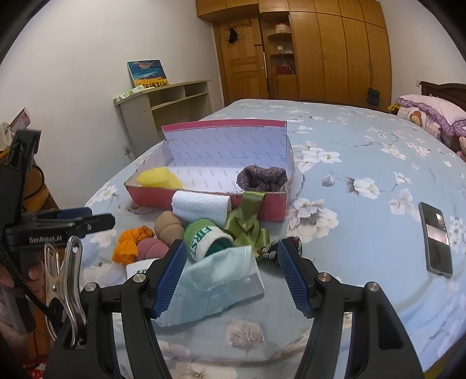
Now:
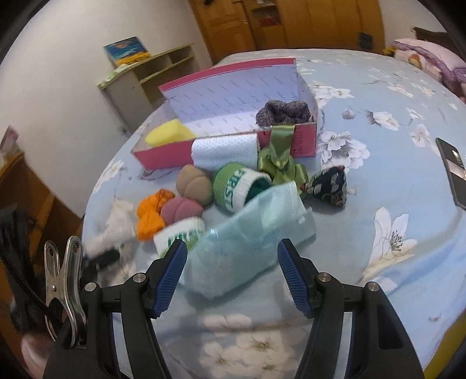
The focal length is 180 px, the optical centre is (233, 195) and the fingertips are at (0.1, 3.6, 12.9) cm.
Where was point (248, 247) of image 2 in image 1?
[197, 294]
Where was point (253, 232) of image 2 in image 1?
[203, 283]
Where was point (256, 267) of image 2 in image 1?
[203, 312]
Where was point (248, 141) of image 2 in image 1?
[220, 202]
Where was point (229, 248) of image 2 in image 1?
[181, 291]
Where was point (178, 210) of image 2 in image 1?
[151, 248]
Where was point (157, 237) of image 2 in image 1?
[129, 266]
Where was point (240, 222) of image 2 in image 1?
[192, 273]
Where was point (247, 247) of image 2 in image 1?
[196, 294]
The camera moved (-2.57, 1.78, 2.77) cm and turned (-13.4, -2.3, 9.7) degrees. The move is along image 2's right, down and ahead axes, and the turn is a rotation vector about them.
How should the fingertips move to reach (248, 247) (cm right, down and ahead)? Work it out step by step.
In image 1: (197, 294)
Lens distortion: too large to triangulate
Depth by eye ~ 13.3 cm
Right of the camera = (x - centre x) * depth / focal length = (248 - 233) * 13.3 / 180 = 1.1 cm
Down from the camera = (y - centre y) * depth / focal length = (247 - 195) * 13.3 / 180 = 3.8 cm
Offset = (right, down, depth) - fingertips = (1.1, 3.8, 13.3) - (0.1, 3.6, 12.9) = (1.0, 0.2, 0.4) cm
Between the fingers? yes
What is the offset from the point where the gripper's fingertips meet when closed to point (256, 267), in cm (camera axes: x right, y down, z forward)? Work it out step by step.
In image 1: (203, 312)
Lens distortion: too large to triangulate
Depth by eye ~ 14.1 cm
Right of the camera ~ 1.9 cm
Down from the camera ~ 6.0 cm
Offset = (right, down, depth) - fingertips = (1.9, 6.0, 14.1) - (0.1, 3.6, 12.9) = (1.8, 2.4, 1.2) cm
Between the fingers? no
